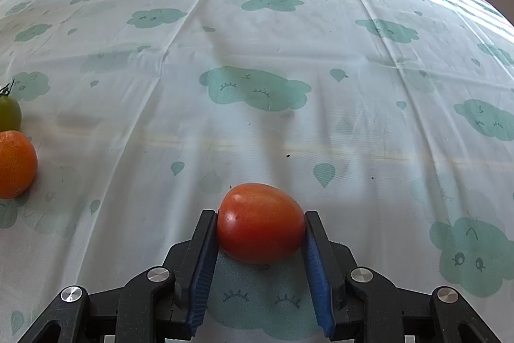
| estimated width of the red tomato seen at <260, 223> | 3.3 centimeters |
| nearer to lens (the green tomato seen at <6, 120> / the red tomato seen at <260, 223>) | the red tomato |
